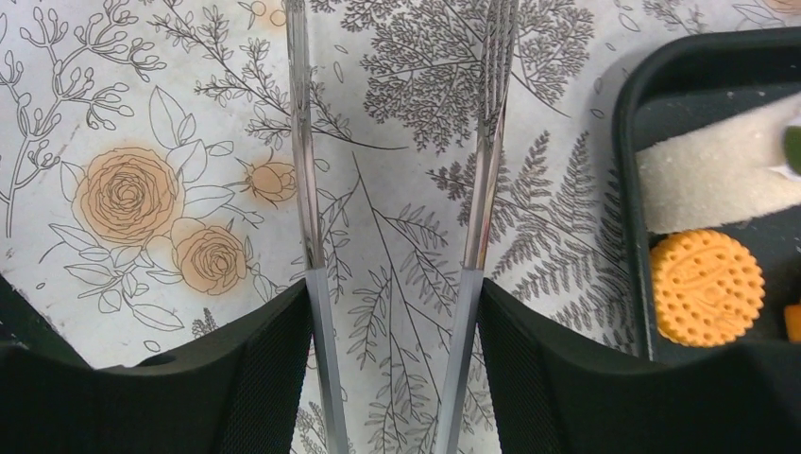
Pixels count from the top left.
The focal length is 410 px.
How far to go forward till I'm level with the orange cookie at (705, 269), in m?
0.01 metres

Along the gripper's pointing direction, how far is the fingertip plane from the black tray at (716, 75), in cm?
8 centimetres

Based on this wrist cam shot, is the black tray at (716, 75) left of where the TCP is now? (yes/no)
no

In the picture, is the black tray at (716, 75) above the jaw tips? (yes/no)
yes

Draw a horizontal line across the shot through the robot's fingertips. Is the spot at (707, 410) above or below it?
below

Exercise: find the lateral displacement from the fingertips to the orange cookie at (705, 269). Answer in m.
right: 0.12 metres

